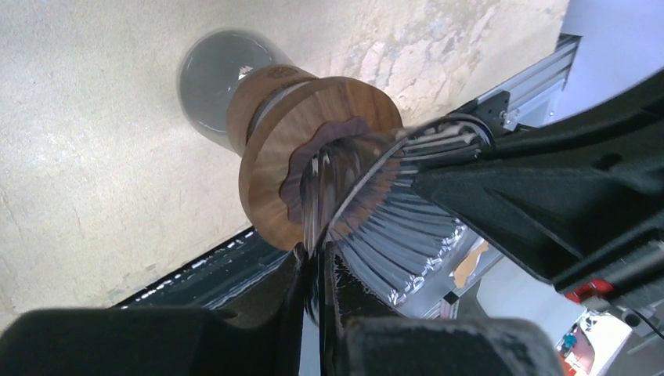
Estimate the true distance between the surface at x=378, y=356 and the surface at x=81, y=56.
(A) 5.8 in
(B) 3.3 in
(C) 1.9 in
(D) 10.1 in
D
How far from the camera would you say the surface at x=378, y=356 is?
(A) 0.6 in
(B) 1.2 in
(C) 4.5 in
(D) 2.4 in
B
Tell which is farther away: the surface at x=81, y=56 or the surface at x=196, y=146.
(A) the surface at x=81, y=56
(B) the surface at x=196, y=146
B
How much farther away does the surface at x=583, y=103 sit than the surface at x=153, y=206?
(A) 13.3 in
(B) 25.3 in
A
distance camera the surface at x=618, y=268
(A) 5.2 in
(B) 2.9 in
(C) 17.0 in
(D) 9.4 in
A
